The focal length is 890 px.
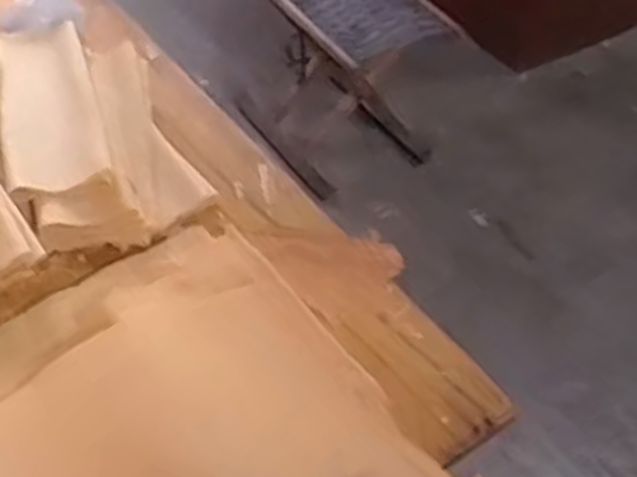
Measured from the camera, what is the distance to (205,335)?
0.80 metres

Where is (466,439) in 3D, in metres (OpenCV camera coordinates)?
(0.117, 0.165, 0.797)

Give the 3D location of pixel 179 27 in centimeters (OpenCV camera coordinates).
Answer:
(-31.9, -47.8, 195.3)

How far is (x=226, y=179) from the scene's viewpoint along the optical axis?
0.96 metres

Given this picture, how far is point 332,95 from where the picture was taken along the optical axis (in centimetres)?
174.6

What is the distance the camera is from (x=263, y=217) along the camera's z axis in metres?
0.93

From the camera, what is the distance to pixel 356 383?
798 mm

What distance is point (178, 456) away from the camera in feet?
2.32

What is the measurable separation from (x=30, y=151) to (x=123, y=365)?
259 mm

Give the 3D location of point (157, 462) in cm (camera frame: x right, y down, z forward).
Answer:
(-12.9, 17.1, 70.0)

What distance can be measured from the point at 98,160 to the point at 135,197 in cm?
5.3

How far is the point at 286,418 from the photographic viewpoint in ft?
2.46

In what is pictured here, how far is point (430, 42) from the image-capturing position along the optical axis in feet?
5.18

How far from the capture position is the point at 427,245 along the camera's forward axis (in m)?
1.60
